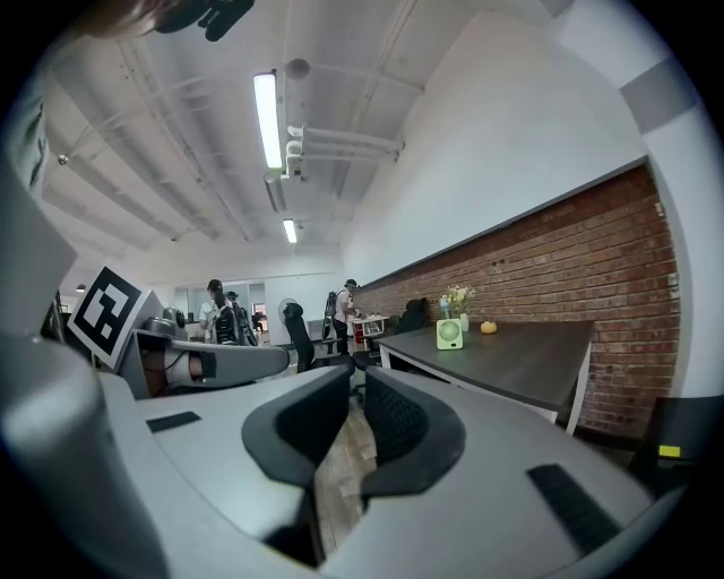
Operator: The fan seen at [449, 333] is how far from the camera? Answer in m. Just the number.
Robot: 0.83
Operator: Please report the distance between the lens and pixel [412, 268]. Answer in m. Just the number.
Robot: 2.13
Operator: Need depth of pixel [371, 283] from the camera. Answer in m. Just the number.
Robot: 3.33
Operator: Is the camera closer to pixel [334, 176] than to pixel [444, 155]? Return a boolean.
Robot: false
